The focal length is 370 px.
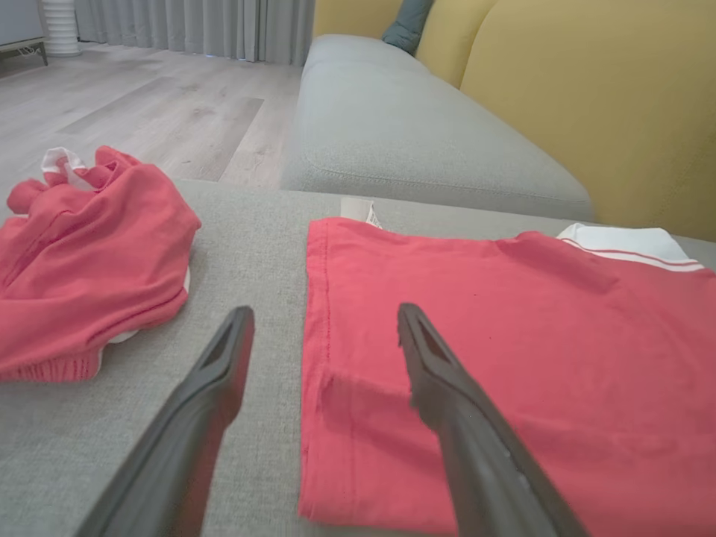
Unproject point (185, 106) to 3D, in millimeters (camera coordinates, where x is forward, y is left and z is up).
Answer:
(1876, 914, 864)

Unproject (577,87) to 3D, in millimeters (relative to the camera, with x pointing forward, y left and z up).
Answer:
(845, -481, 397)

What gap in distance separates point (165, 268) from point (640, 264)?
41.0 cm

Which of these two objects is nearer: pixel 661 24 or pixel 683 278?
pixel 683 278

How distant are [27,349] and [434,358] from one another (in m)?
0.192

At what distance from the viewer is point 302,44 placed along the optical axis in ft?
10.778

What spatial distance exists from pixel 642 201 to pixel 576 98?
1.030 ft

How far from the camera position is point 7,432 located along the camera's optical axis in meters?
0.158

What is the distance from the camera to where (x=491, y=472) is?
0.060 meters

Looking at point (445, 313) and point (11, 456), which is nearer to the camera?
point (11, 456)

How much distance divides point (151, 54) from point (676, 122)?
11.749ft

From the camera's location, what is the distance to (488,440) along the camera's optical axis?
0.215ft

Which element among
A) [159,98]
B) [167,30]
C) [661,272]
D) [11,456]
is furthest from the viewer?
[167,30]

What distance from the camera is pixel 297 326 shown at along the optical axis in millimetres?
244

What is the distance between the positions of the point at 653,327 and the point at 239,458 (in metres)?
0.324

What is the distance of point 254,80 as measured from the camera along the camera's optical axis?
261.9 centimetres

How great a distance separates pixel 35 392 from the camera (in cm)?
17.6

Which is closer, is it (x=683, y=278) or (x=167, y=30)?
(x=683, y=278)

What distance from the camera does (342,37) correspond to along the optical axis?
2.237 m

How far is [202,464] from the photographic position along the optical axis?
2.45 inches

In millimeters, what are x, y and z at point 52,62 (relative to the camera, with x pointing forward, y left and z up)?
(2280, 2080, 1422)

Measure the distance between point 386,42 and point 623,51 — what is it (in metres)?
1.782

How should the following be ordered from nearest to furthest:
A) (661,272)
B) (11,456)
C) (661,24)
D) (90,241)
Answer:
(11,456) < (90,241) < (661,272) < (661,24)
